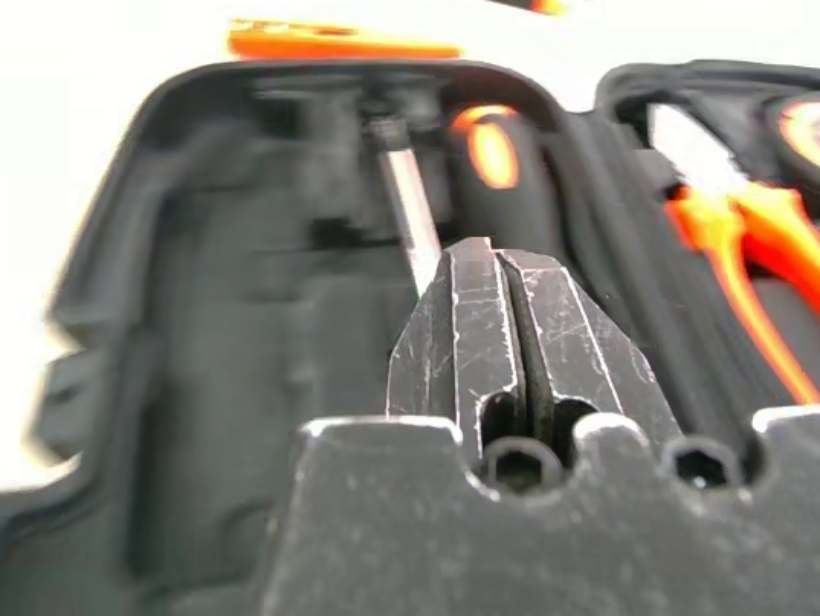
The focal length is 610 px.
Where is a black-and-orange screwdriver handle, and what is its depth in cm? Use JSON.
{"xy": [501, 176], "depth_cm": 18.2}
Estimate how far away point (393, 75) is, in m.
0.211
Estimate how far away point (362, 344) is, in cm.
14.1
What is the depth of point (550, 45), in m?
0.289
